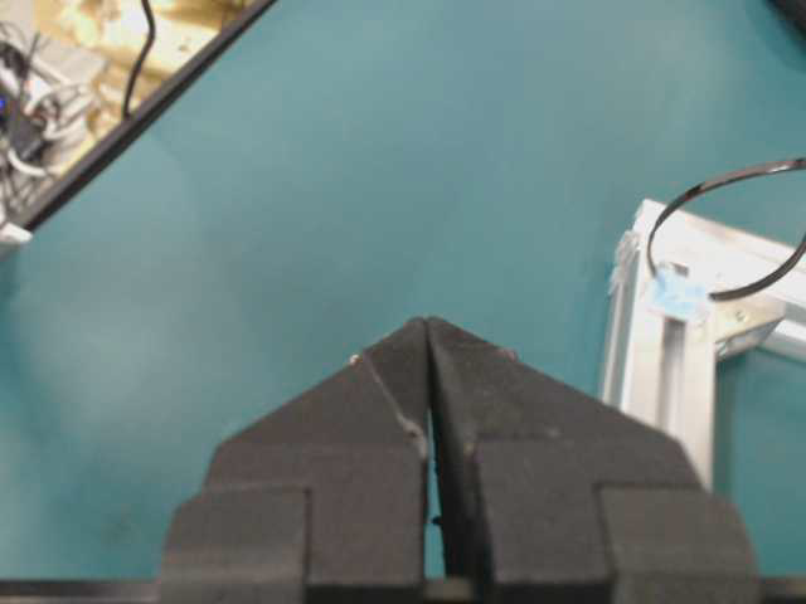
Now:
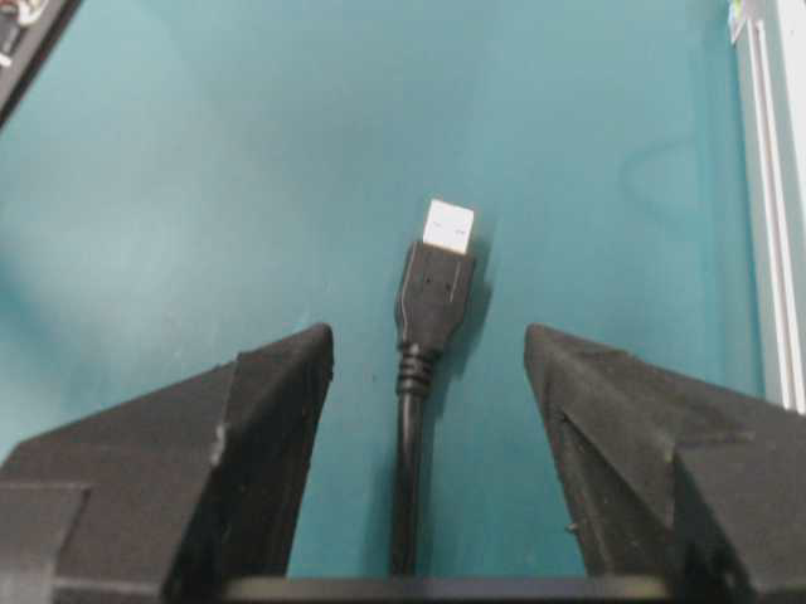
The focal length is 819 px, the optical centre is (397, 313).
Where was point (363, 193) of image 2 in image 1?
[314, 346]
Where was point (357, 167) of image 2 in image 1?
[313, 327]
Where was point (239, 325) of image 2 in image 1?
[199, 424]
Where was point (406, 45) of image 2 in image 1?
[369, 248]
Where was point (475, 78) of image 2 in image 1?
[415, 281]
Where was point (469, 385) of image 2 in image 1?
hidden
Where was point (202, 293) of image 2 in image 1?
[176, 395]
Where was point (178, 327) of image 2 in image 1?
[152, 416]
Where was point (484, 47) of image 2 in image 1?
[427, 260]
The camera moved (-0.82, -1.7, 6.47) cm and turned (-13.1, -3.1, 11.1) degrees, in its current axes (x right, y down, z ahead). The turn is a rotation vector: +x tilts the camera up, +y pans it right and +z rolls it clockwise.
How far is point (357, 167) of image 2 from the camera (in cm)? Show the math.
In image 1: (313, 327)
Lens distortion: small
Without the rotation = (313, 327) rotated by (13.1, 3.1, -11.1) degrees = (342, 151)
Shift in y = 151 - 167 = -16 px
Pixels from centre = 151 - 313 = -162 px
Depth = (focal length · move down - pixels from centre · move ahead) / shift = (819 · (-1.7) - (-162) · 6.47) / (-16) = (-1392.3 - (-1048.14)) / (-16) = -344.16 / (-16) = 21.5 cm
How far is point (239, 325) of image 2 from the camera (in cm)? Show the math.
In image 1: (199, 424)
Lens distortion: small
Without the rotation = (199, 424) rotated by (13.1, 3.1, -11.1) degrees = (253, 268)
Shift in y = 268 - 325 = -57 px
Pixels from centre = 268 - 313 = -45 px
Depth = (focal length · move down - pixels from centre · move ahead) / shift = (819 · (-1.7) - (-45) · 6.47) / (-57) = (-1392.3 - (-291.15)) / (-57) = -1101.15 / (-57) = 19.3 cm
